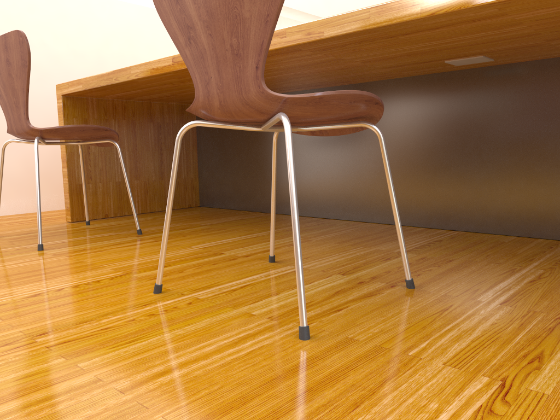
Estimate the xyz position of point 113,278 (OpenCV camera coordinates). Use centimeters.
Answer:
(-40, 17, 118)

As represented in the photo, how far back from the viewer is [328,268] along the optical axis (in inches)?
48.1

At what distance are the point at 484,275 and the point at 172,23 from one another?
34.3 inches

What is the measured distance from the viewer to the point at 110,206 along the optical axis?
7.55 ft

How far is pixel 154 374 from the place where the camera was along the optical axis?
66 cm

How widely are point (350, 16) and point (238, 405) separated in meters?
0.87

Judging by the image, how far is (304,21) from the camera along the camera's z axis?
444 centimetres

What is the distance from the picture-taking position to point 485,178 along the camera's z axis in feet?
5.38

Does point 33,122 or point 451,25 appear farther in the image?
point 33,122

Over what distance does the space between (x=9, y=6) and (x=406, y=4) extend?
2257 mm

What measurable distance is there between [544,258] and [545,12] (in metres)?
0.63

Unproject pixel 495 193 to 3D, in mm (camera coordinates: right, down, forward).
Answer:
(722, -54, 1624)

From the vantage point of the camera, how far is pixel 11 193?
98.9 inches

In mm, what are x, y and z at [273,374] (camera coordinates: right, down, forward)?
(-8, 221, 652)

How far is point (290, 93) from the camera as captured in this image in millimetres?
2175

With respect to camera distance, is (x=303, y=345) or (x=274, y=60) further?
(x=274, y=60)

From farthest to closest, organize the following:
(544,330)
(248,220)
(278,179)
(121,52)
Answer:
(121,52), (278,179), (248,220), (544,330)

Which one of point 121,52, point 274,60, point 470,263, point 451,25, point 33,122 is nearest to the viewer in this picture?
point 451,25

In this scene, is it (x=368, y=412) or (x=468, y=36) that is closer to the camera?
(x=368, y=412)

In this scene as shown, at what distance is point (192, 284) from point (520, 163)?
44.2 inches

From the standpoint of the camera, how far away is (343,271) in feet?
3.91

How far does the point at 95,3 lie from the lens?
2.78 metres

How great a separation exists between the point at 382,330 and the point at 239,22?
57 cm
